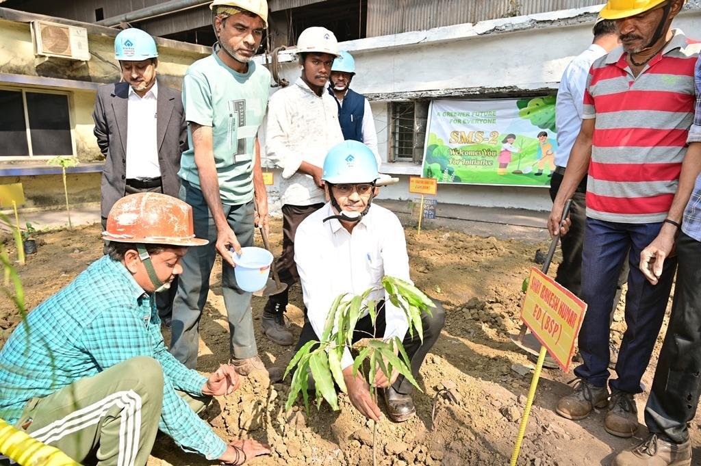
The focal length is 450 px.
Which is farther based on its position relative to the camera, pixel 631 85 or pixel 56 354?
pixel 631 85

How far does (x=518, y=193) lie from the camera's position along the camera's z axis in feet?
25.0

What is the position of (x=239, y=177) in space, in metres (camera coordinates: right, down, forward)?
(-0.63, -0.32, 2.56)

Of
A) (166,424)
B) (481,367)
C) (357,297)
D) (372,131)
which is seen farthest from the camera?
(372,131)

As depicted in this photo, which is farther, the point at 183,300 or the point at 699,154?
the point at 183,300

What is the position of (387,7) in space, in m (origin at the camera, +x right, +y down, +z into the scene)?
(0.65, -3.93, 7.80)

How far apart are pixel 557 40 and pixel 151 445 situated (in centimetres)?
699

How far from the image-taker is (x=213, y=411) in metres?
2.42

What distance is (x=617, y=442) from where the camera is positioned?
215cm

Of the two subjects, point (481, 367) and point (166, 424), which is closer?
point (166, 424)

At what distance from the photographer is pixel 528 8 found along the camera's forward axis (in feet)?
21.6

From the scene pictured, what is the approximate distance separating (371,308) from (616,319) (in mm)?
2839

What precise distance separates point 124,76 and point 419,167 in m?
5.83

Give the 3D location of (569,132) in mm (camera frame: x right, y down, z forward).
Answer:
(1407, -647, 2889)

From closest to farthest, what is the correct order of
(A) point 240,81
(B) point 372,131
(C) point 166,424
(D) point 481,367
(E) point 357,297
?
(E) point 357,297 < (C) point 166,424 < (A) point 240,81 < (D) point 481,367 < (B) point 372,131

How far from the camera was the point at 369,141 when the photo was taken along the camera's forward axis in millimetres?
3447

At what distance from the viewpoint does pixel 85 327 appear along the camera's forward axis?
1626mm

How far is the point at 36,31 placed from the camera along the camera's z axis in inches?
266

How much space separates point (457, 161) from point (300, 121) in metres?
5.31

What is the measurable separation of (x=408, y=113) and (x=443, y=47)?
52.0 inches

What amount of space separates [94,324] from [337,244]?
1154 millimetres

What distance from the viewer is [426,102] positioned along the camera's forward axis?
808cm

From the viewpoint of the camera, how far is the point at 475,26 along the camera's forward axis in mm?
6965
